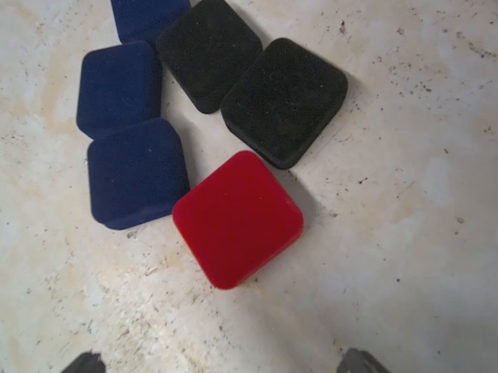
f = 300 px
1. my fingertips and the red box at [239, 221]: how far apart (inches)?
Roughly 2.6 in
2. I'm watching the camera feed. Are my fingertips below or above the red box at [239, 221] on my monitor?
Below
